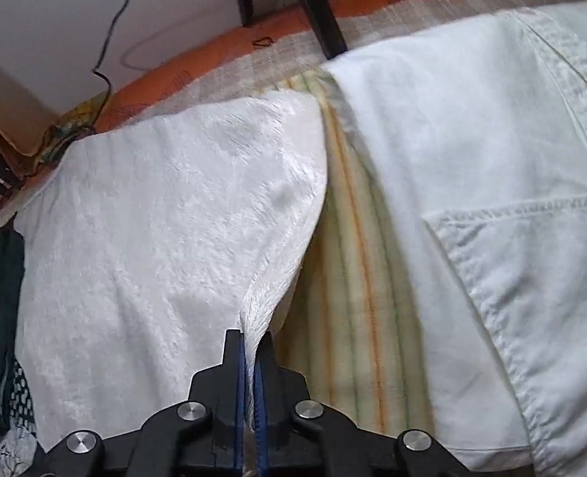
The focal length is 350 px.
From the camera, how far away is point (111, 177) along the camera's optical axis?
0.23m

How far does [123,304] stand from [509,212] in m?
0.18

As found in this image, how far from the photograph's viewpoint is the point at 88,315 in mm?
179

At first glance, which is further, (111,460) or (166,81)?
(166,81)

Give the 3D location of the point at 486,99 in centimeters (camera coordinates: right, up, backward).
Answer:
(6.6, 4.6, -9.7)

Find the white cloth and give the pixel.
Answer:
(159, 256)

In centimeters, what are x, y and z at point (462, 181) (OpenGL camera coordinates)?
(4.9, 1.7, -9.1)

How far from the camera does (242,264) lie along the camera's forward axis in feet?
0.49

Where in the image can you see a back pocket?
(540, 256)

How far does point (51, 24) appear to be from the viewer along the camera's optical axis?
23.3 cm

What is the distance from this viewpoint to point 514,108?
0.301ft

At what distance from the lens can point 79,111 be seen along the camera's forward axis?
32.5 centimetres

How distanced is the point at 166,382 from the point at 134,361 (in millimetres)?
25

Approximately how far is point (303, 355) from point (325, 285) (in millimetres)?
28

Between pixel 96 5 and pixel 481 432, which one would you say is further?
pixel 96 5

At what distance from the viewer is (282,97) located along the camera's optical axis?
0.19 m

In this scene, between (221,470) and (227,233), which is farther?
(227,233)

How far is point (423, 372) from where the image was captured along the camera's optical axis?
4.12 inches

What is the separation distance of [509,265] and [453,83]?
0.213ft
